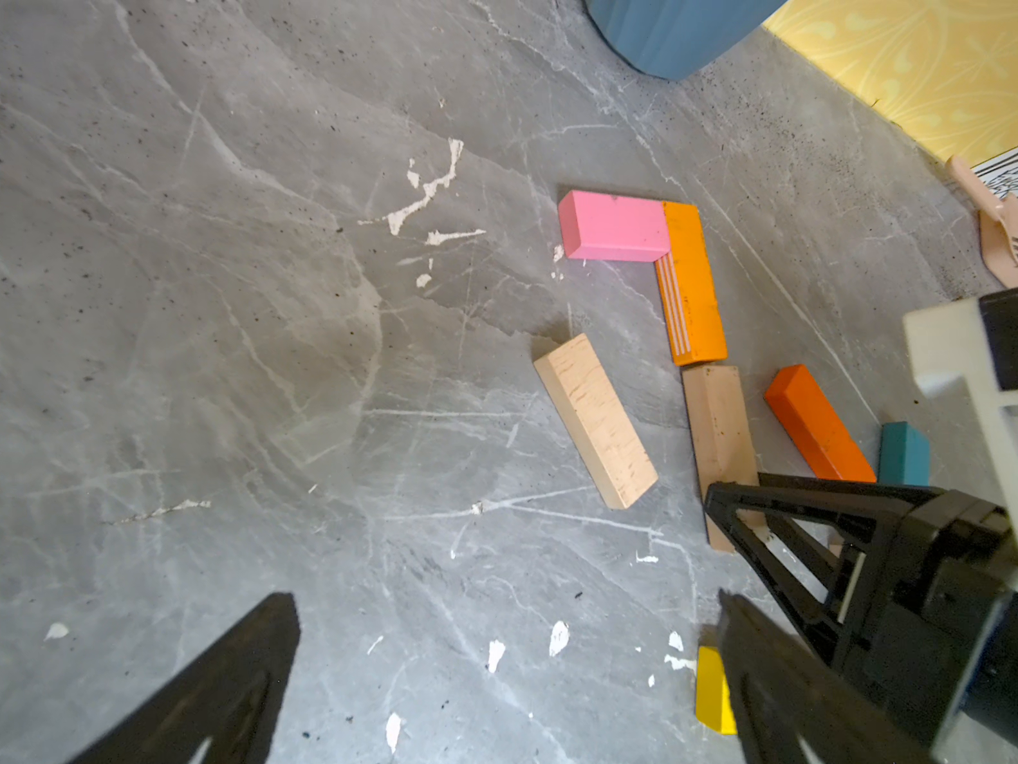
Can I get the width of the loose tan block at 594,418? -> 0.028 metres
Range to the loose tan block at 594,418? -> 0.197 metres
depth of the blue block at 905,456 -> 0.293 metres
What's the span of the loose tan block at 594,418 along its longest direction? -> 0.075 metres
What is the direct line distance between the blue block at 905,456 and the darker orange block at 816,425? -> 0.092 metres
